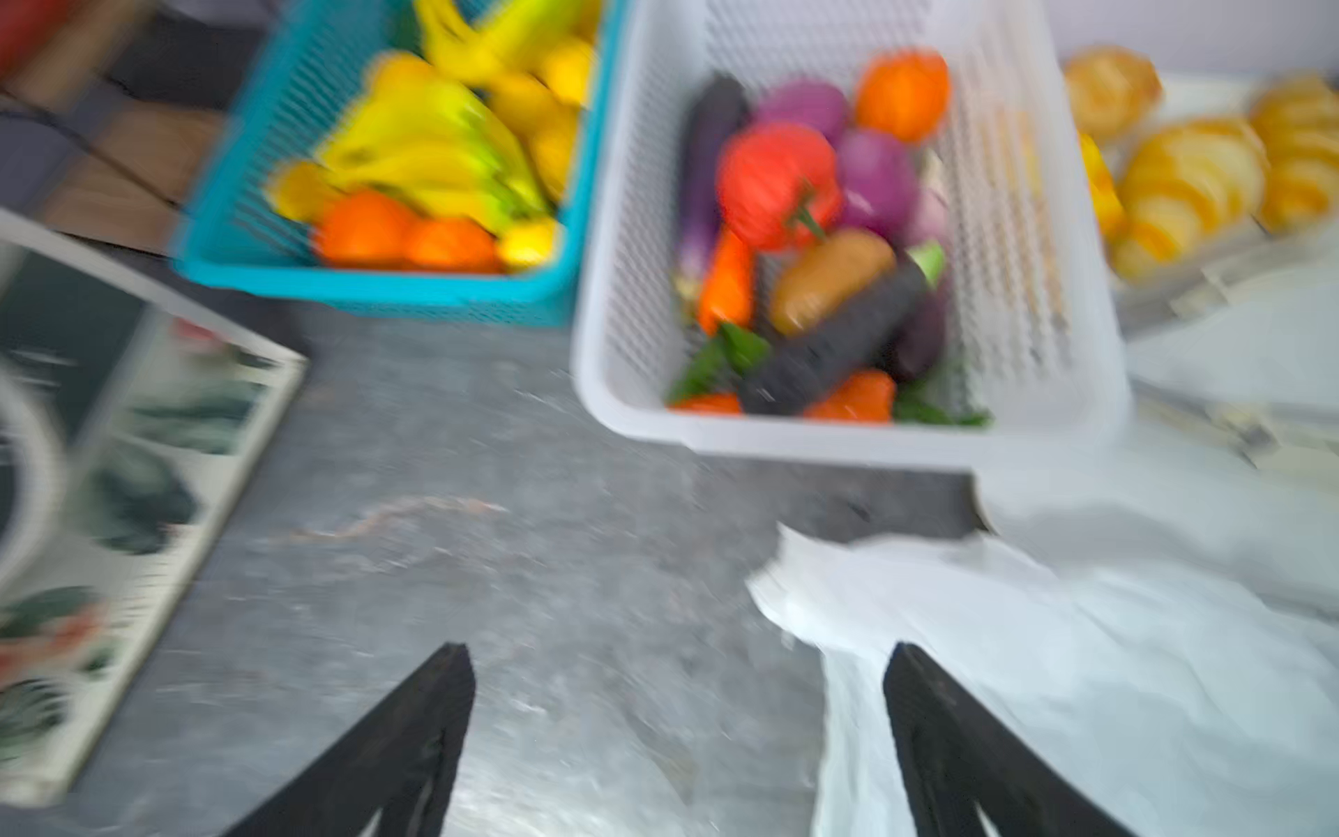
Query: Would a 9 centimetres gap between the fingers be wide enough for the red tomato at (775, 183)? Return JSON.
Result: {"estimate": true}
Query: To reach the red tomato at (775, 183), does the white plastic bag at (1086, 653) need to go left or right, judging by the image? Return JSON.
Result: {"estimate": "left"}
Query: To put the red tomato at (775, 183) at the white plastic bag at (1086, 653), which way in the frame must it move? Answer with up or down. Return JSON.
Result: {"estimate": "down"}
